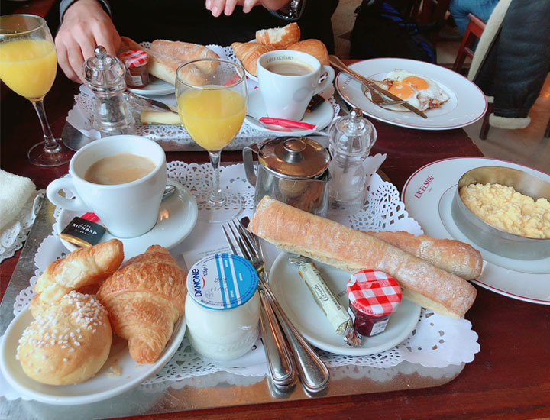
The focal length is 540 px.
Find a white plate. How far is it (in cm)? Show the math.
Location: (318, 318)
Edges: (269, 280), (402, 340)
Size in the image = sqrt((402 - 269)^2 + (340 - 280)^2) = 146 px
True size: about 12.6 cm
Depth = focal length * true size / size in the image = 540 * 12.6 / 146 = 46.6 cm
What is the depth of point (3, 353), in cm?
39.8
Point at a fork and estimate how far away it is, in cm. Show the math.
Location: (294, 337)
Edges: (233, 221), (321, 390)
Size in the image = sqrt((321 - 233)^2 + (390 - 221)^2) = 191 px
True size: about 15.5 cm
Depth = focal length * true size / size in the image = 540 * 15.5 / 191 = 43.8 cm
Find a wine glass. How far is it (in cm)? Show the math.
Location: (212, 122)
Edges: (208, 58), (220, 221)
Size in the image = sqrt((220 - 208)^2 + (221 - 58)^2) = 163 px
True size: about 16.7 cm
Depth = focal length * true size / size in the image = 540 * 16.7 / 163 = 55.3 cm
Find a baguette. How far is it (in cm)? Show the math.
Location: (361, 256)
Edges: (254, 213), (473, 302)
Size in the image = sqrt((473 - 254)^2 + (302 - 213)^2) = 236 px
True size: about 20.9 cm
Depth = focal length * true size / size in the image = 540 * 20.9 / 236 = 47.8 cm
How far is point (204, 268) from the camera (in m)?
0.42
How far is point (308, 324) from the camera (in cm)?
45.7
